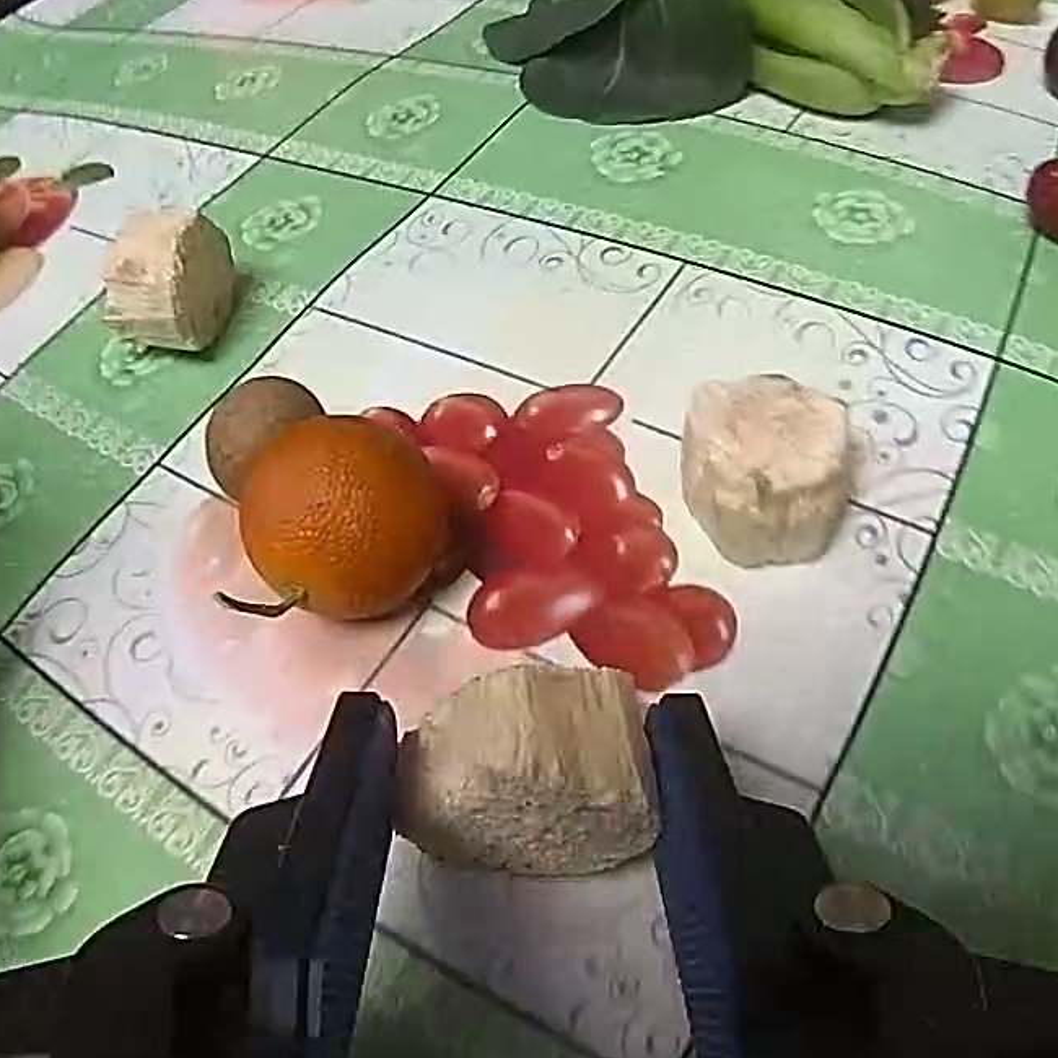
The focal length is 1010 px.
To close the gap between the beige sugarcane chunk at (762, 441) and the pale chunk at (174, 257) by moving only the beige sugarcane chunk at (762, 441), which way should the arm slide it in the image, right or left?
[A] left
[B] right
[A]
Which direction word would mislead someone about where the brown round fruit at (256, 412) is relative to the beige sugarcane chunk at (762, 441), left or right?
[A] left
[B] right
[B]
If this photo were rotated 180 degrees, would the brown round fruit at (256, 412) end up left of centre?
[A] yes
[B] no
[B]
